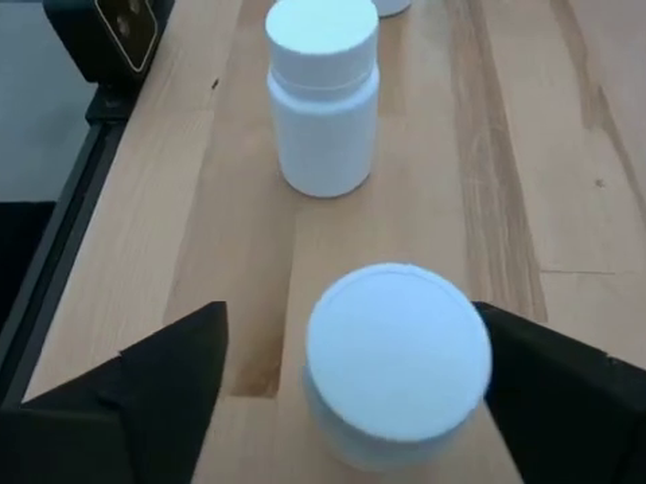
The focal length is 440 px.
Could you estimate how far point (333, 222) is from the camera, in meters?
The camera is 0.179 meters from point (333, 222).
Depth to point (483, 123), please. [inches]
It's about 8.0 inches away.
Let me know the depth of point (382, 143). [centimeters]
The depth is 20.0 centimeters.
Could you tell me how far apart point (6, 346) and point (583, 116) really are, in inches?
It comes to 10.3 inches.
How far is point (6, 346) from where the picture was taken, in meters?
It's roughly 0.155 meters from the lens.
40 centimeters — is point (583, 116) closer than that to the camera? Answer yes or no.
yes
